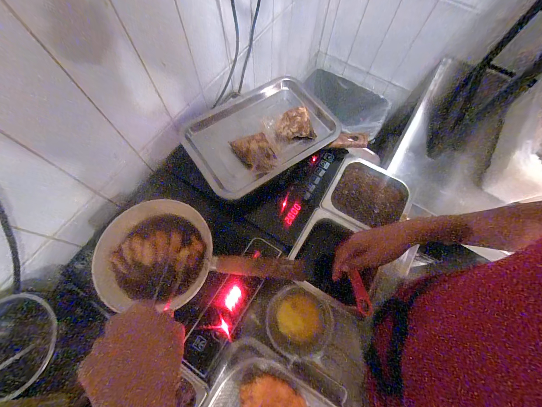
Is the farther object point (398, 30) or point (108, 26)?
point (398, 30)

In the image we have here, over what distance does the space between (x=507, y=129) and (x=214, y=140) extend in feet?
2.471

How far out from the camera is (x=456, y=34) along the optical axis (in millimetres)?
754

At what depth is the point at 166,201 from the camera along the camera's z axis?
452mm

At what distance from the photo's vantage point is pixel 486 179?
23.88 inches

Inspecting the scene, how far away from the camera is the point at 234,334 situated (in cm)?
42.1

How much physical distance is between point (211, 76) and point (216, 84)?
0.025 m

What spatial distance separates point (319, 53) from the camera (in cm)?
103.7

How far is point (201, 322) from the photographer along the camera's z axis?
0.418m

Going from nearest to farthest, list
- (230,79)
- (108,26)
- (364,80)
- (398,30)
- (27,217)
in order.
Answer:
(108,26) → (27,217) → (230,79) → (398,30) → (364,80)

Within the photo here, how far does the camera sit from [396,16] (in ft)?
2.547

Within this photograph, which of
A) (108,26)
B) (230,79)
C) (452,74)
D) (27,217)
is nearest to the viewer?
(108,26)

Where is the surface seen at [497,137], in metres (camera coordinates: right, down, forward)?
(0.603, -0.175, 0.624)

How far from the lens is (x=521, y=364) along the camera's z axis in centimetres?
29.9

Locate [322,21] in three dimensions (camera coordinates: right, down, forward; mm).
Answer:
(200, -706, 911)

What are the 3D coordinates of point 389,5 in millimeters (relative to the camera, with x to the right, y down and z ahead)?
(386, -648, 766)

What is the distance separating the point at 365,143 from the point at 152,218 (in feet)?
1.568

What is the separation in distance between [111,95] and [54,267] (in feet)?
1.065

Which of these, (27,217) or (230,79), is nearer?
(27,217)

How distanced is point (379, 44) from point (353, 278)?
883 millimetres

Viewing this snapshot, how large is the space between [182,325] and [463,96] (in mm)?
958

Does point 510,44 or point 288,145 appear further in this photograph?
point 510,44

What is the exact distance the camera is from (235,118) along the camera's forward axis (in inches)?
20.89
